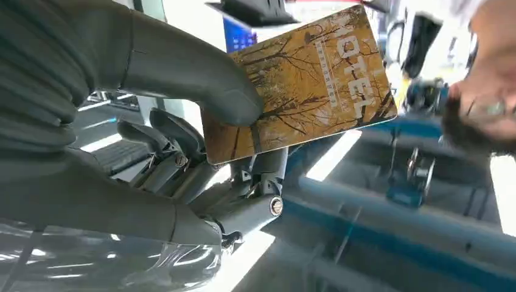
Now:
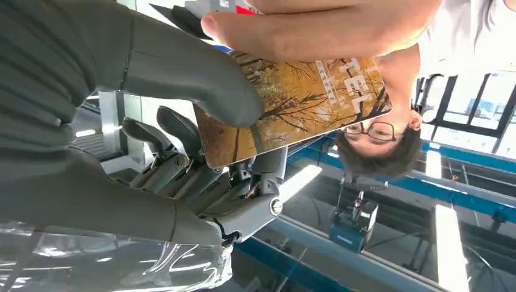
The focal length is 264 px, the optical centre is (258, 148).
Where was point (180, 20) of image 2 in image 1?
[239, 10]
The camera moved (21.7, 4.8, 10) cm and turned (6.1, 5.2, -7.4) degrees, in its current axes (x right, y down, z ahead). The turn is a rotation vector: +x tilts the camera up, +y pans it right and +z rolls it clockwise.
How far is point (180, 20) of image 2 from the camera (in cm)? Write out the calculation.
In image 1: (239, 10)
Lens distortion: small
Without the rotation = (239, 10) rotated by (-6.1, -5.2, 7.4) degrees = (232, 40)
Parallax in x = 232 − 180 = 52 px
Pixels from centre = 232 − 258 = -26 px
Depth = (focal length × move right − pixels from centre × move ahead) / parallax = (264 × 21.7 − (-26) × 10) / 52 = (5728.8 − (-260)) / 52 = 5988.8 / 52 = 115.2 cm
